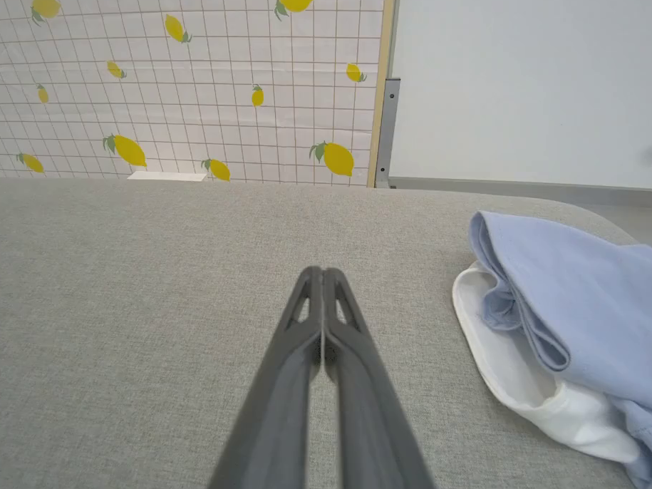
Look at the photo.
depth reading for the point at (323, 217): 0.391 metres
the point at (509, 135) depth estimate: 1.061 metres
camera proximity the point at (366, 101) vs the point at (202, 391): The point at (202, 391)
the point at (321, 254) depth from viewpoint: 0.329 metres
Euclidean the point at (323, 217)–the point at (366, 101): 0.576 metres
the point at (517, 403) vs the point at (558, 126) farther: The point at (558, 126)
